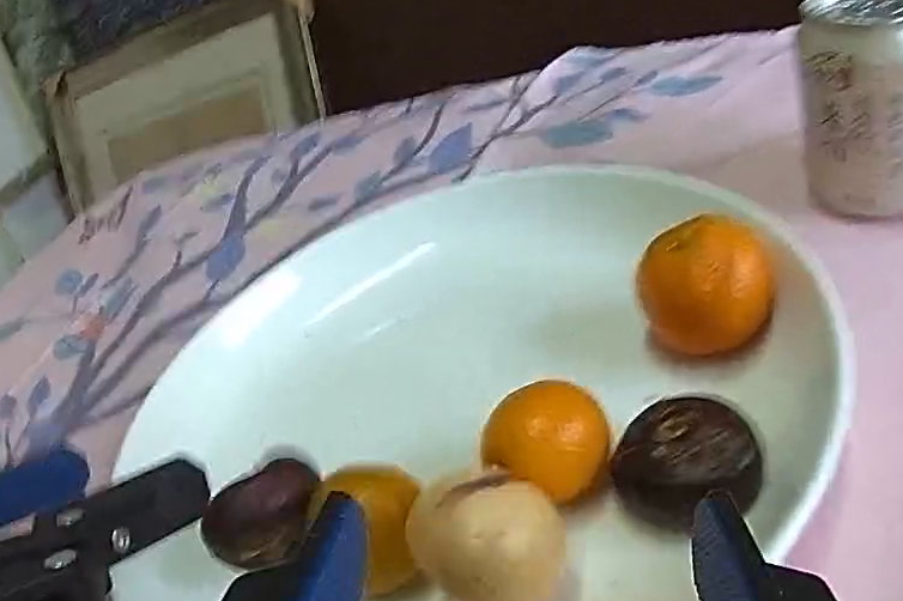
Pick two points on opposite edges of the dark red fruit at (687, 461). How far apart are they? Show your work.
Physical size ≈ 4.1 cm
Edges: (614, 488), (756, 437)
Apparent size = √((756 − 614)² + (488 − 437)²) = 151 px
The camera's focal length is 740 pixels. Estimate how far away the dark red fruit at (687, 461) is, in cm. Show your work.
Depth = focal length × physical size ÷ apparent size = 740 × 4.1 ÷ 151 = 20.1 cm
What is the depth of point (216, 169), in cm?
55.4
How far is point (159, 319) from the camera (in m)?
0.39
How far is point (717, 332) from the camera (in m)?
0.23
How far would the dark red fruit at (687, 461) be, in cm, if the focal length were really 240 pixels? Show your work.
Depth = focal length × physical size ÷ apparent size = 240 × 4.1 ÷ 151 = 6.5 cm
